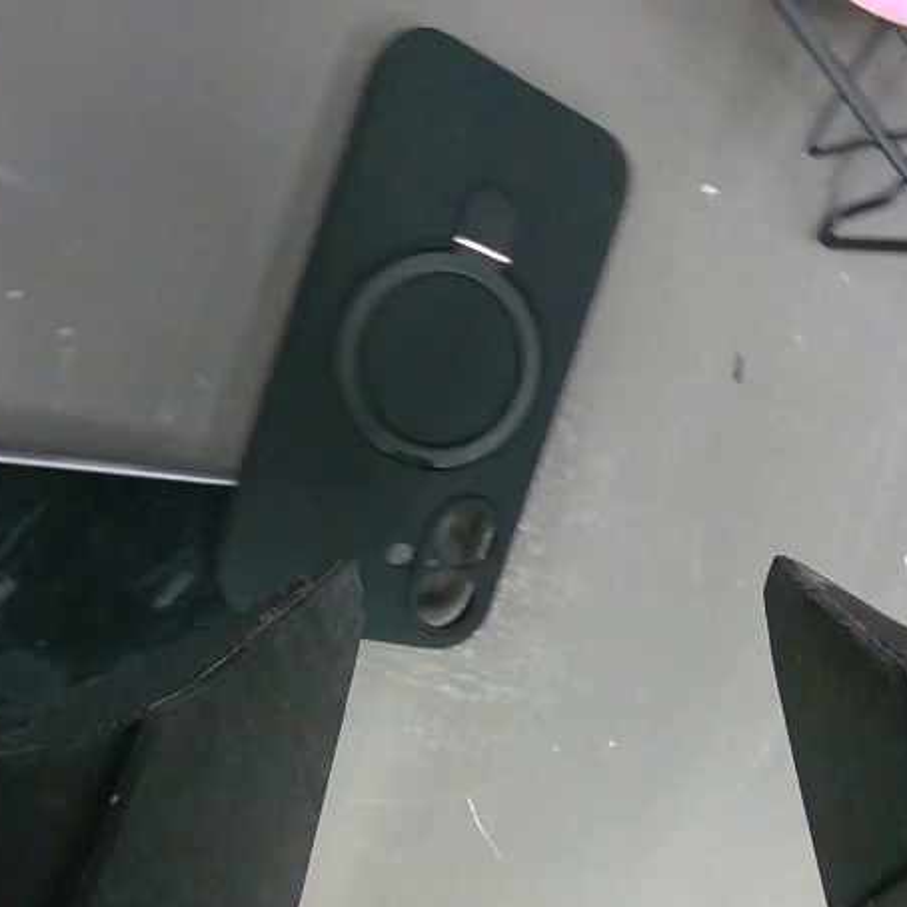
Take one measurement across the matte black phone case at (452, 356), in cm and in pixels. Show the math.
Actual size ≈ 7.3 cm
Edge pixels: (294, 305), (558, 391)
Size in pixels = √((558 - 294)² + (391 - 305)²) = 278 px
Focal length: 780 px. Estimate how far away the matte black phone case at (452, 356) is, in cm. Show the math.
Distance = focal length × actual size / size in pixels = 780 × 7.3 / 278 = 20.5 cm
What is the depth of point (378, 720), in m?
0.229
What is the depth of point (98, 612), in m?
0.185
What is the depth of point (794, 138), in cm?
24.9
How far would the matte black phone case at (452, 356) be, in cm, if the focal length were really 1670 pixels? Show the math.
Distance = focal length × actual size / size in pixels = 1670 × 7.3 / 278 = 43.9 cm
